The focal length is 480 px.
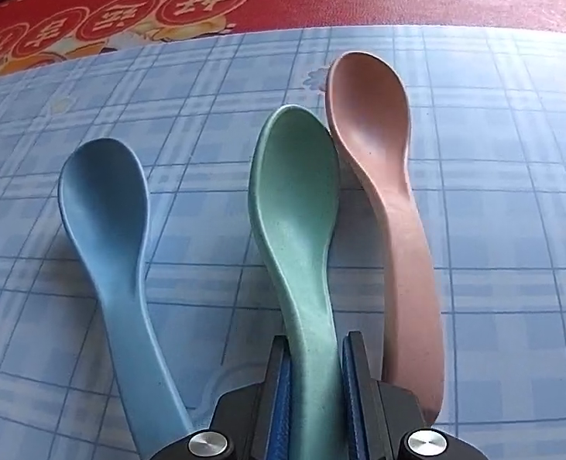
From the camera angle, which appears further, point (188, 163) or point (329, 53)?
point (329, 53)

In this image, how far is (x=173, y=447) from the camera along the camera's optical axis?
0.077 meters

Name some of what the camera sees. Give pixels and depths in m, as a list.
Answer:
- green spoon (297, 205): 0.143 m
- pink spoon (386, 182): 0.151 m
- blue spoon (108, 221): 0.168 m

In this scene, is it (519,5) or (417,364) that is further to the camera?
(519,5)

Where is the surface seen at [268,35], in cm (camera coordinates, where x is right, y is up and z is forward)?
(-1.0, 11.1, 25.9)

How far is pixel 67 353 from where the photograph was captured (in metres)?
0.147

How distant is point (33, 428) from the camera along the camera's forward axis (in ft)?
0.427

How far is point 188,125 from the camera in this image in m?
0.213

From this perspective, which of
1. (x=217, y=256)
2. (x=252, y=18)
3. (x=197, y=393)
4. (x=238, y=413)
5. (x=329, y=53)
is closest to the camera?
(x=238, y=413)

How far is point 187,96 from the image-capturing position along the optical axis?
230mm

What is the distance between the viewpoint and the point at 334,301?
144 mm

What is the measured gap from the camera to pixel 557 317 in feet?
0.410

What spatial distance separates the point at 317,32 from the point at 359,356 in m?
0.202

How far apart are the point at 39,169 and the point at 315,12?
182 mm

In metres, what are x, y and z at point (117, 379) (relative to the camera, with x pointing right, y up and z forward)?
(-0.044, -0.039, 0.117)

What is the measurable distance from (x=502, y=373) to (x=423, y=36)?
0.187 meters

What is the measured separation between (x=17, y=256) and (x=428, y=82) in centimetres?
19.8

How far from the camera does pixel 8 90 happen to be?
0.946 ft
